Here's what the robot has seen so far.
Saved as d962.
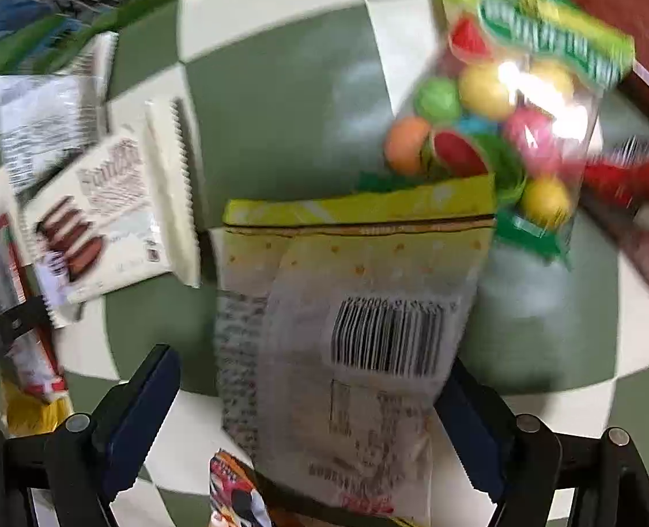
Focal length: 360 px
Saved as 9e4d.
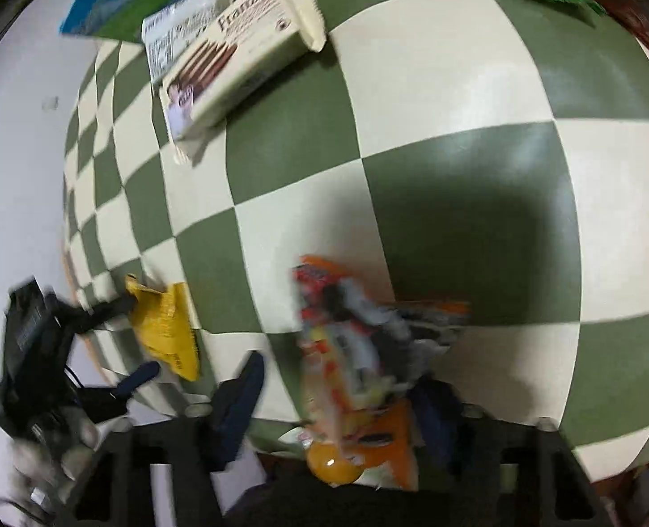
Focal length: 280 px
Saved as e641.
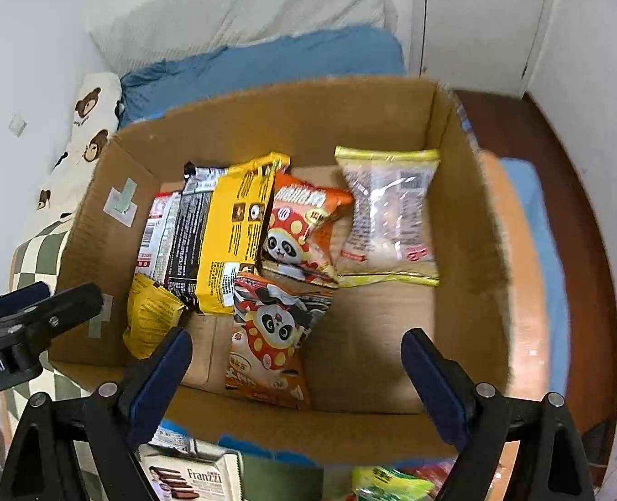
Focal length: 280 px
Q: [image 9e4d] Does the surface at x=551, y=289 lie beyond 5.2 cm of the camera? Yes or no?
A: Yes.
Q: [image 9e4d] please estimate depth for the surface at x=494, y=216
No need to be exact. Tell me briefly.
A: Roughly 9 cm.
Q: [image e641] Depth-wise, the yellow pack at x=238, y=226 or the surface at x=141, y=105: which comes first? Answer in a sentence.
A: The yellow pack at x=238, y=226 is closer.
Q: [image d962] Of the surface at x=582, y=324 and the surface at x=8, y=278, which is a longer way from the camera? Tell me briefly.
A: The surface at x=8, y=278, by depth.
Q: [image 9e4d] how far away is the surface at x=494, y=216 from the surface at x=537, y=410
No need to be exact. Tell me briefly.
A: Best guess: 11 cm.
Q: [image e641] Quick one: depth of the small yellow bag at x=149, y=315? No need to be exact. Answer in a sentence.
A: It's 25 cm away.
